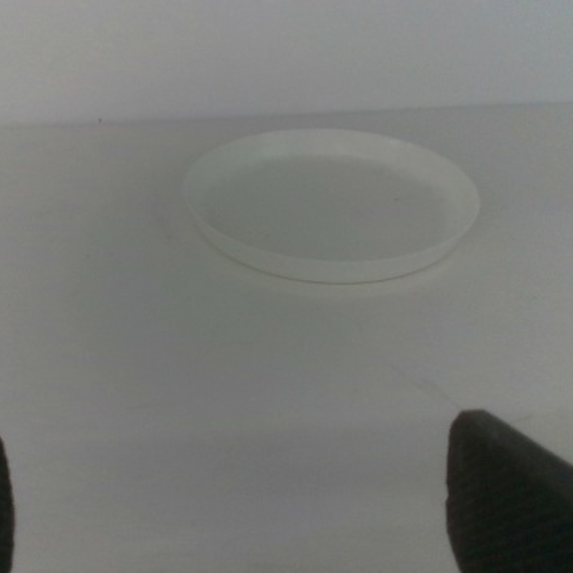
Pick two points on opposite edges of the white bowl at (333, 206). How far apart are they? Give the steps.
True size ~ 18.2 cm
Edges: (188, 206), (478, 206)
Size in the image = 478 - 188 = 290 px
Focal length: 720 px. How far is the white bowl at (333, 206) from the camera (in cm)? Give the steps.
Distance from the camera = focal length * true size / size in the image = 720 * 18.2 / 290 = 45.2 cm
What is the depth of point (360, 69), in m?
0.595
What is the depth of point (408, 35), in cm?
58.2
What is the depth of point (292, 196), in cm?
48.8
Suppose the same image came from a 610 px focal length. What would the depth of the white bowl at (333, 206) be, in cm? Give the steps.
Distance from the camera = focal length * true size / size in the image = 610 * 18.2 / 290 = 38.3 cm
